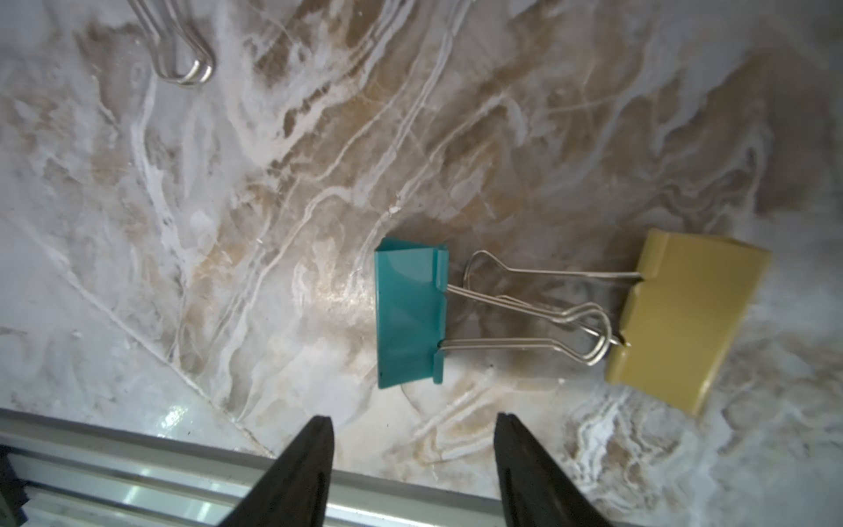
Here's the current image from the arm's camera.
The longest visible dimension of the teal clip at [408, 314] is 0.050 m.
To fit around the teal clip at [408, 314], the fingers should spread 0.025 m.
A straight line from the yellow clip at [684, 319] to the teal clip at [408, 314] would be 0.086 m long.
